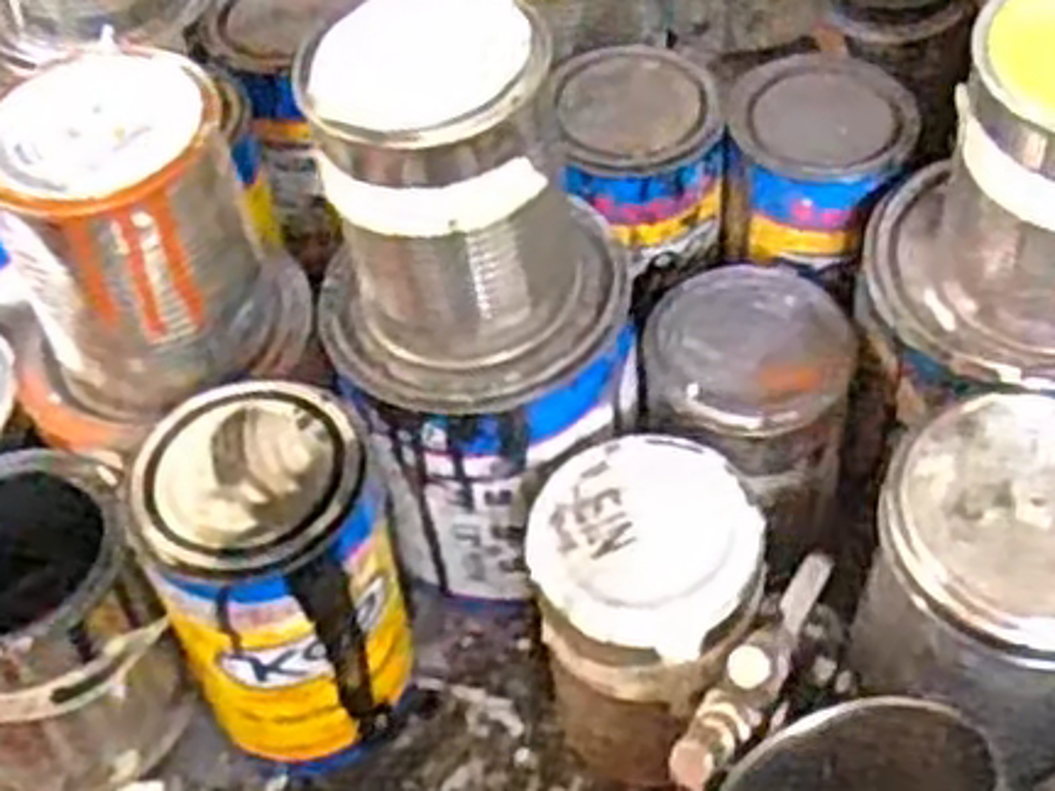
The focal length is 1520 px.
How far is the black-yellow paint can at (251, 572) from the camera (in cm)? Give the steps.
Edges: (208, 389), (353, 753)
True span ≈ 12.9 cm
Span in the image = √((353 − 208)² + (753 − 389)²) = 392 px
Distance from the camera = focal length × true span / span in the image = 1520 × 12.9 / 392 = 50.0 cm
